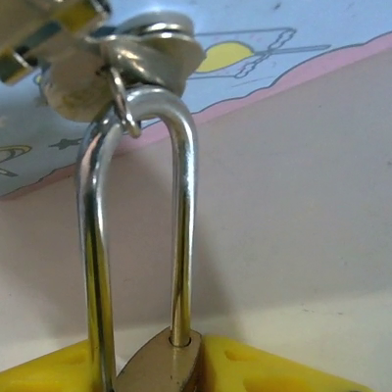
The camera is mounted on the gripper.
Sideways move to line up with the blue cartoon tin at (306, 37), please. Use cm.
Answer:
Right 2.4 cm
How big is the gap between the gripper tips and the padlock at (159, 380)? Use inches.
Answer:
About 0.8 in
